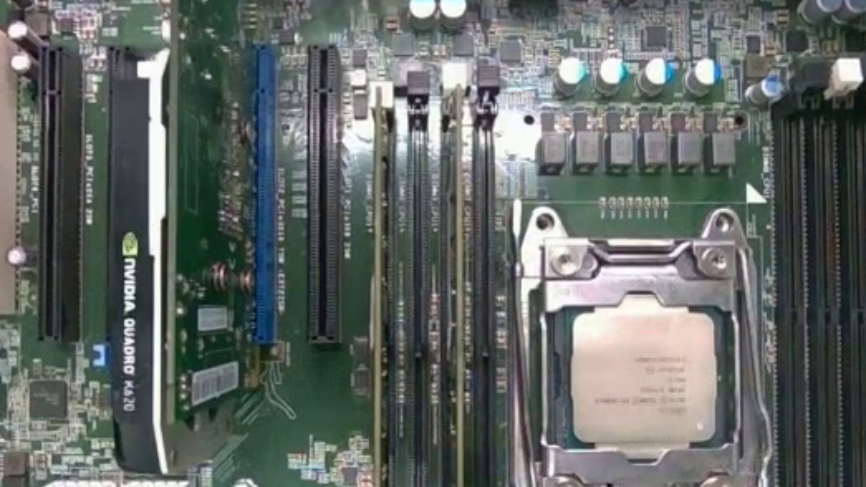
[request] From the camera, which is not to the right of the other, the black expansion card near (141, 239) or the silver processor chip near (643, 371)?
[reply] The black expansion card
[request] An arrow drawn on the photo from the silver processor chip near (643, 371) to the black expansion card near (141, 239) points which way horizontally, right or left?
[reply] Left
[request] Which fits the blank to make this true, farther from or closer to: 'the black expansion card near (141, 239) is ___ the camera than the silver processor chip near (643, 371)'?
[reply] Closer to
